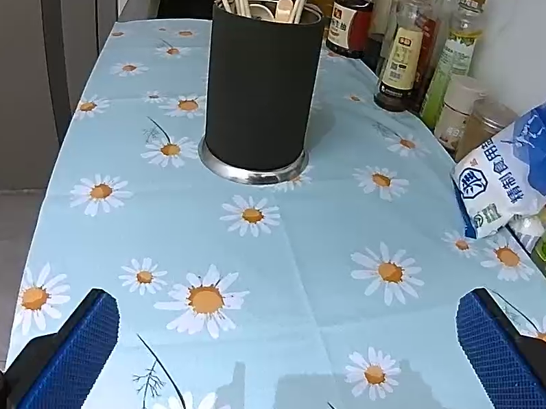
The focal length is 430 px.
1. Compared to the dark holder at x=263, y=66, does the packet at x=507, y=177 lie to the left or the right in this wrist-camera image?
right
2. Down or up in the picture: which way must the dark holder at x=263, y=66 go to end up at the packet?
down
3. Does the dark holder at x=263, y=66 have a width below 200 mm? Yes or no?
Yes
